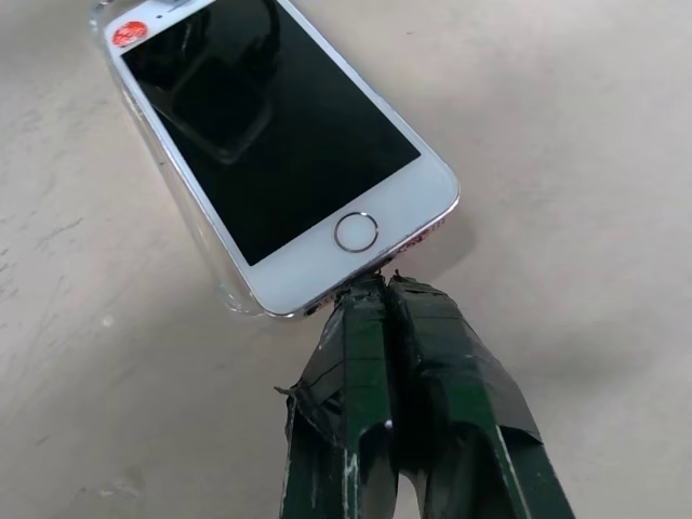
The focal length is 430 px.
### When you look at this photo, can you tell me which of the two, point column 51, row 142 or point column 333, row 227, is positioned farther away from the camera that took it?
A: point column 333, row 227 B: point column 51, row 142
B

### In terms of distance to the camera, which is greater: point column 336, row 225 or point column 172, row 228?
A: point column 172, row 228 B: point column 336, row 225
A

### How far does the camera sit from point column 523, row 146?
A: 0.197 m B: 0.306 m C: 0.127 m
C

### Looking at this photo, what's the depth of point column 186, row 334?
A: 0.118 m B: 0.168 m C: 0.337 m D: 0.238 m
A

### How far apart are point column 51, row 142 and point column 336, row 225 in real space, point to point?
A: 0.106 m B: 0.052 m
A

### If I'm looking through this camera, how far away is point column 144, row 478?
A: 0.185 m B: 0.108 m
B

